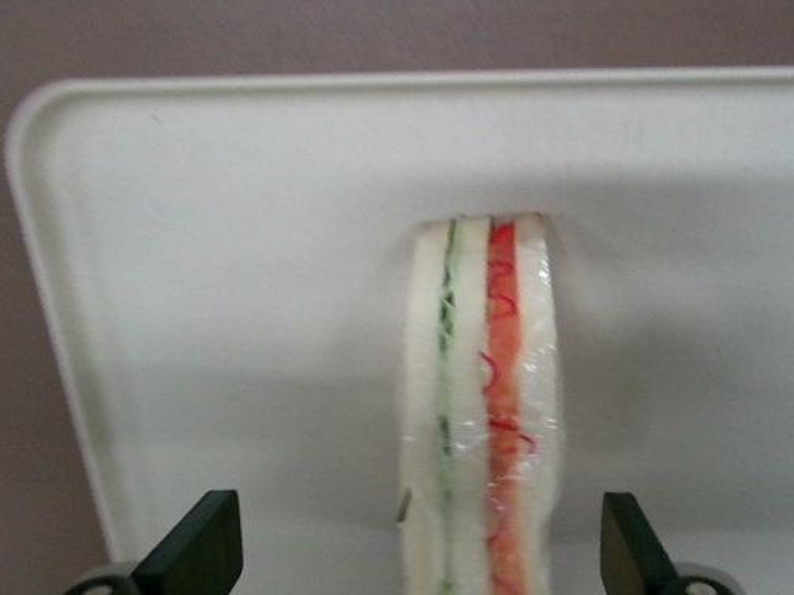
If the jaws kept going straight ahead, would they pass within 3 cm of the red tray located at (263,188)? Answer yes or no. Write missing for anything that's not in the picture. missing
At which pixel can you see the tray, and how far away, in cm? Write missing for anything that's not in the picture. (201,313), 25 cm
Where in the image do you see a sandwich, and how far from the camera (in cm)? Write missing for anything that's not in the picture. (482,439), 18 cm
